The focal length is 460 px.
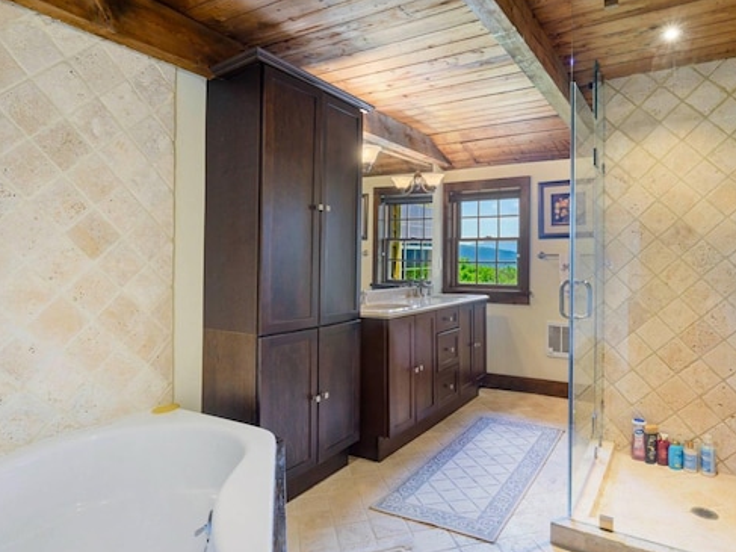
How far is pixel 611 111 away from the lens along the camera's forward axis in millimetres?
2728

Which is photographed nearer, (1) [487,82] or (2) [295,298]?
(2) [295,298]

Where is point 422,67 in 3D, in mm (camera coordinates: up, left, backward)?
(1204, -318, -2611)

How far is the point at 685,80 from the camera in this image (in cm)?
248

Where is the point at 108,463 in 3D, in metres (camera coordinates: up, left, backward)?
(-0.69, 0.95, -1.83)

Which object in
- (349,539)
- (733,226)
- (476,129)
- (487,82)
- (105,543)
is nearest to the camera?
(105,543)

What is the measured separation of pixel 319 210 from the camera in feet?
7.99

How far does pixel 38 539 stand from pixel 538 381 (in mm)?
3521

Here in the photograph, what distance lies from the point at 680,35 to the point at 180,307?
2771 millimetres

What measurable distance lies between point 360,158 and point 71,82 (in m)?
1.39

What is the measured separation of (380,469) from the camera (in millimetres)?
2665

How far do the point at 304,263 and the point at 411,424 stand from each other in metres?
1.32

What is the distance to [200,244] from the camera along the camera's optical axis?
2.32 m

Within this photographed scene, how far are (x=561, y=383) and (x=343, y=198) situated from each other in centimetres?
260

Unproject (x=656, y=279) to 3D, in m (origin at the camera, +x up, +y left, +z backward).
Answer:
(-0.02, -1.70, -2.61)

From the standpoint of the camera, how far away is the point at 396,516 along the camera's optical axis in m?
2.17

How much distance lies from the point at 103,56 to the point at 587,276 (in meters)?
2.50

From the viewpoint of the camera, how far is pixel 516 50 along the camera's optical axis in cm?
189

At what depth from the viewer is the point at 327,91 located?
2.44 metres

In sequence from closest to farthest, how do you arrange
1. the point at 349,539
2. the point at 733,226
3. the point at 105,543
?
1. the point at 105,543
2. the point at 349,539
3. the point at 733,226

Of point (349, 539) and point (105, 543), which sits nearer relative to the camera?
point (105, 543)

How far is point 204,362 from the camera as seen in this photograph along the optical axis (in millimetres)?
2341

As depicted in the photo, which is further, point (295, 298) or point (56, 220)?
point (295, 298)
